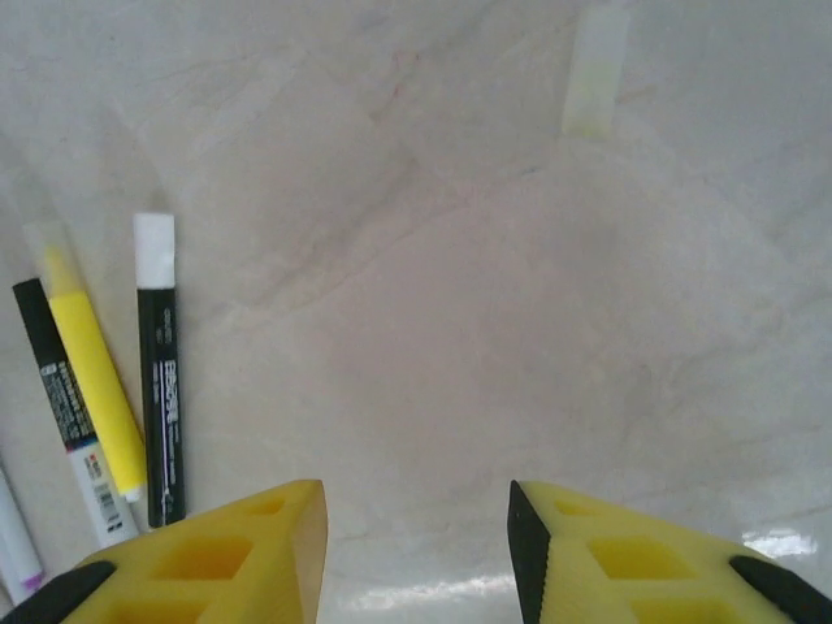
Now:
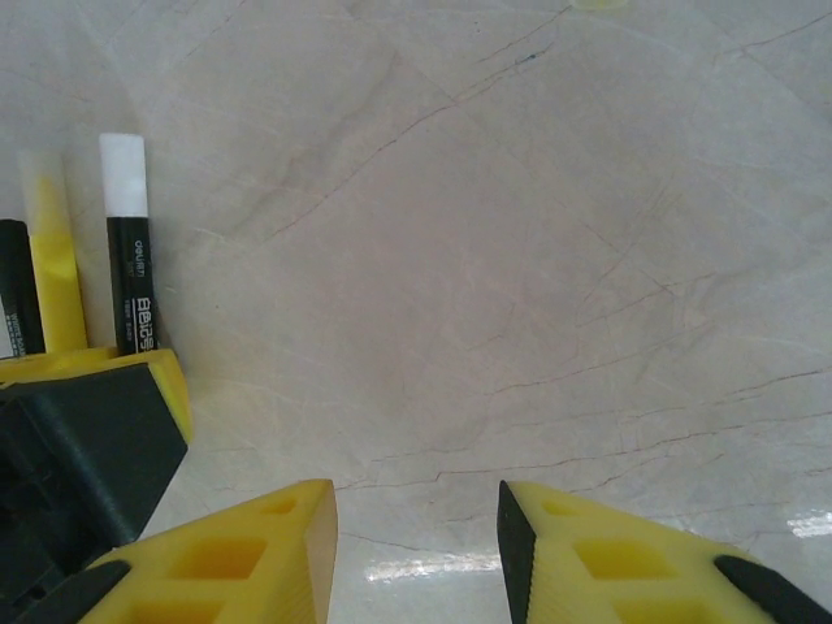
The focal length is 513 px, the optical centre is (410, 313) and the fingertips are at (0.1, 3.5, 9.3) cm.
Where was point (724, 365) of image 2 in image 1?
[693, 432]
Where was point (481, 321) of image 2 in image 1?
[487, 390]
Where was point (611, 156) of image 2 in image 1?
[599, 256]
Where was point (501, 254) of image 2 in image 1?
[505, 333]
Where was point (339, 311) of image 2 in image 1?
[357, 377]
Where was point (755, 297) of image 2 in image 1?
[718, 376]
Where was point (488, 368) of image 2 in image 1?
[493, 431]
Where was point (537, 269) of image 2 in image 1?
[536, 347]
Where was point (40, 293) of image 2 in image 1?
[65, 355]
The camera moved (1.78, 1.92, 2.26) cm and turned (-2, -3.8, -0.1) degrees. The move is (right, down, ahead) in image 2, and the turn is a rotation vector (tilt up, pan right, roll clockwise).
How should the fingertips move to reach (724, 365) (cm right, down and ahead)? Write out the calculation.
Same point in image 1: (693, 432)
Lens distortion: small
Without the rotation = (693, 432) rotated by (2, 3.8, 0.1) degrees = (737, 418)
Parallax in y = 418 - 365 = 53 px
Pixels from centre = 418 - 313 = 105 px
Depth = (focal length * move down - pixels from centre * move ahead) / parallax = (513 * 1.92 - 105 * 2.26) / 53 = (984.96 - 237.3) / 53 = 747.66 / 53 = 14.1 cm
Right of the camera ≈ 8.8 cm
Down from the camera ≈ 1.5 cm
Offset = (right, down, depth) - fingertips = (8.8, 1.5, 14.1) - (0.1, 3.5, 9.3) = (8.7, -2.0, 4.8) cm
Would closing now pinch that exact spot? no
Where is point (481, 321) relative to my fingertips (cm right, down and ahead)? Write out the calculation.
Same point in image 1: (487, 390)
Lens distortion: small
Without the rotation = (487, 390) rotated by (2, 3.8, 0.1) degrees = (522, 373)
Parallax in y = 373 - 321 = 52 px
Pixels from centre = 373 - 313 = 60 px
Depth = (focal length * move down - pixels from centre * move ahead) / parallax = (513 * 1.92 - 60 * 2.26) / 52 = (984.96 - 135.6) / 52 = 849.36 / 52 = 16.3 cm
Right of the camera = (x - centre x) * depth / focal length = (481 - 410) * 16.3 / 513 = 2.3 cm
Down from the camera = (y - centre y) * depth / focal length = (321 - 313) * 16.3 / 513 = 0.3 cm
Offset = (right, down, depth) - fingertips = (2.3, 0.3, 16.3) - (0.1, 3.5, 9.3) = (2.2, -3.2, 7.0) cm
Would closing now pinch that exact spot? no
